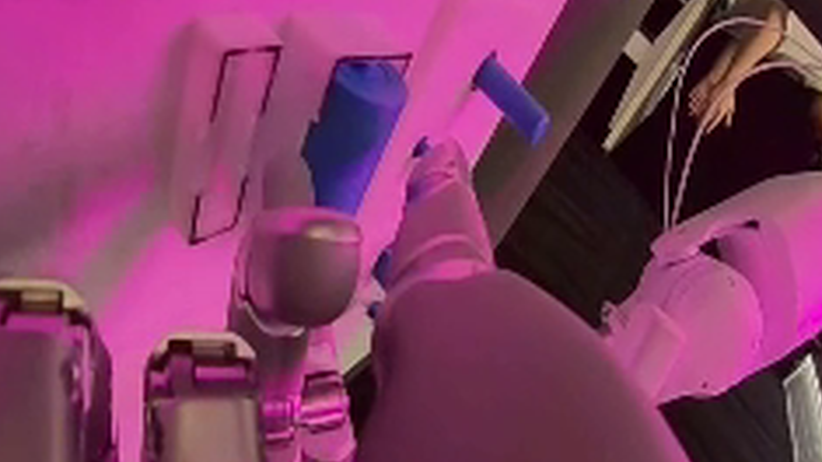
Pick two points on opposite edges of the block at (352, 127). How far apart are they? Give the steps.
True span ≈ 2.1 cm
Endpoints: (321, 114), (385, 141)
Span in the image = √((385 − 321)² + (141 − 114)²) = 69 px
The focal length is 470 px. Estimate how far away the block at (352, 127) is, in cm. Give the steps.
Distance from the camera = focal length × true span ÷ span in the image = 470 × 2.1 ÷ 69 = 14.3 cm
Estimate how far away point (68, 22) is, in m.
0.076
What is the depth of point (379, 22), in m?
0.152
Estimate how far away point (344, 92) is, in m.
0.126
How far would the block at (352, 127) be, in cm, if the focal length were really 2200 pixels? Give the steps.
Distance from the camera = focal length × true span ÷ span in the image = 2200 × 2.1 ÷ 69 = 67.0 cm
